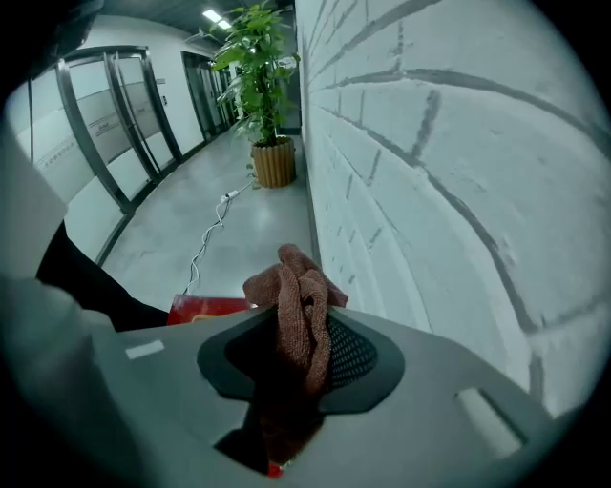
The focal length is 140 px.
depth of the brownish-red cloth @ (291, 277)	10.7 cm
distant one of the spot at pixel (420, 167), the spot at pixel (400, 291)	the spot at pixel (400, 291)
the spot at pixel (408, 330) vs the spot at pixel (192, 309) nearer	the spot at pixel (408, 330)
distance between the brownish-red cloth @ (291, 277) and the spot at pixel (408, 330)	8.4 cm
the spot at pixel (245, 308) depth (from camera)	12.0 cm
larger camera distance the spot at pixel (238, 339) or the spot at pixel (271, 144)	the spot at pixel (271, 144)
